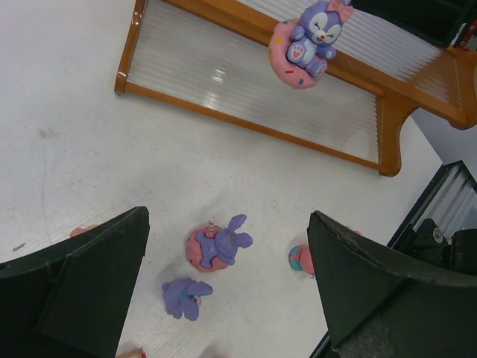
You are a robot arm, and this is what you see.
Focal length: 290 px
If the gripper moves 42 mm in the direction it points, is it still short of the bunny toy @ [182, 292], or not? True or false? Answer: False
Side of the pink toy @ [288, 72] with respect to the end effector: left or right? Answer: Right
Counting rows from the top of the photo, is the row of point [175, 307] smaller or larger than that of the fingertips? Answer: Larger
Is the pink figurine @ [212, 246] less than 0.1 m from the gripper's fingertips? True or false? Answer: False
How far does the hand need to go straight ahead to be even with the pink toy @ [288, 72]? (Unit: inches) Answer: Approximately 5.9 in
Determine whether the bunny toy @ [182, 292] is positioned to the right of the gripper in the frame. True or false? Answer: False
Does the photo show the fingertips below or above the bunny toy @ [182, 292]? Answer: Above
